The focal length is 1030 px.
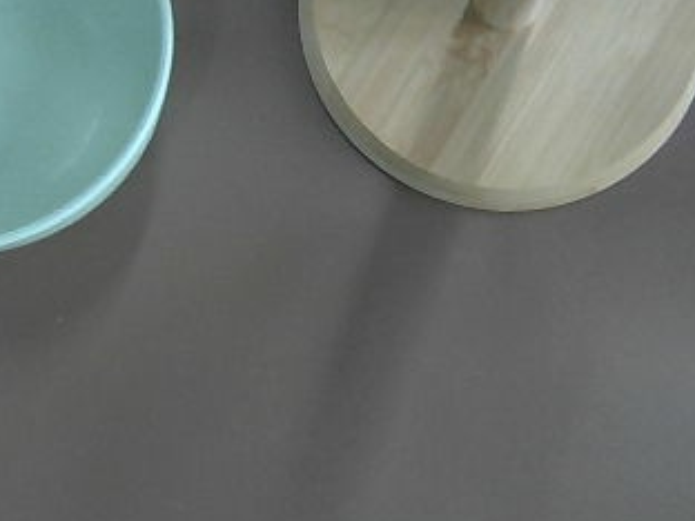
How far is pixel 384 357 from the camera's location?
35.8 cm

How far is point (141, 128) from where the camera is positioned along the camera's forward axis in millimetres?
312

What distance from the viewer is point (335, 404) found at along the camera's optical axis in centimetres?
35.4

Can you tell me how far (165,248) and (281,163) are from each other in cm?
5.1

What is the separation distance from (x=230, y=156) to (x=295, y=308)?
5.9 cm

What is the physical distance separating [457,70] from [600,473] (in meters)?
0.150

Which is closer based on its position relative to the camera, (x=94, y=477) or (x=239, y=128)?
(x=94, y=477)

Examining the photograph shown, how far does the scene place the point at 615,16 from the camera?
37.3 cm

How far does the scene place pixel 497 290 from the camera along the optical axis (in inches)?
14.30

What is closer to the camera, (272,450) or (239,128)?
(272,450)

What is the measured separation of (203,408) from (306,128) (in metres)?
0.106

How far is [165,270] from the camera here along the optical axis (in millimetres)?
362

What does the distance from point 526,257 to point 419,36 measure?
8.7 centimetres

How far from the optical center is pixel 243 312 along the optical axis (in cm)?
36.0

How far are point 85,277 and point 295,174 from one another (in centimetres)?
8.1

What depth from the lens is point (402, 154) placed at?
1.186 ft

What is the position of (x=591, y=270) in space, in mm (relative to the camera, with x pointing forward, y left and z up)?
(365, -87, -4)

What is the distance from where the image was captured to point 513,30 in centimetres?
37.0

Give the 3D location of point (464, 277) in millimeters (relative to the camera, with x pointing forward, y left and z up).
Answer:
(364, -41, -6)

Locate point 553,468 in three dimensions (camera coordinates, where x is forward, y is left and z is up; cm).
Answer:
(35.1, -7.1, -7.2)
